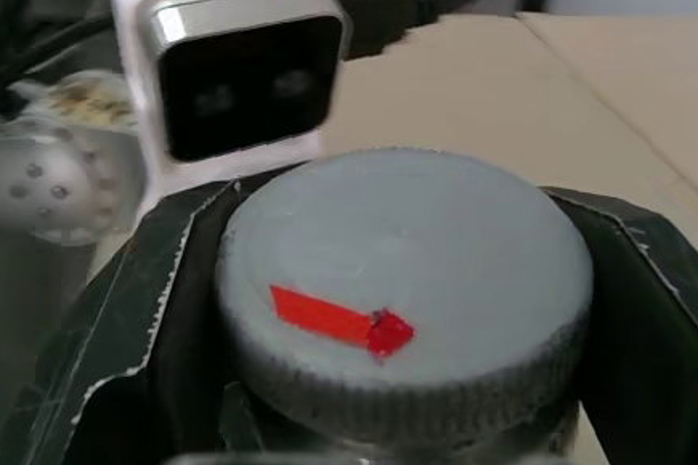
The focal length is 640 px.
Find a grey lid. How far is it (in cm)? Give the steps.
Location: (445, 239)
Edges: (220, 297), (589, 297)
Apparent size = 589 − 220 = 369 px
Real size ≈ 4.0 cm
Depth = focal length × real size ÷ apparent size = 640 × 4.0 ÷ 369 = 6.9 cm
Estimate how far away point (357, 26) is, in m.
0.152
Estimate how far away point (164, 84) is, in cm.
12.4
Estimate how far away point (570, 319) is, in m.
0.067
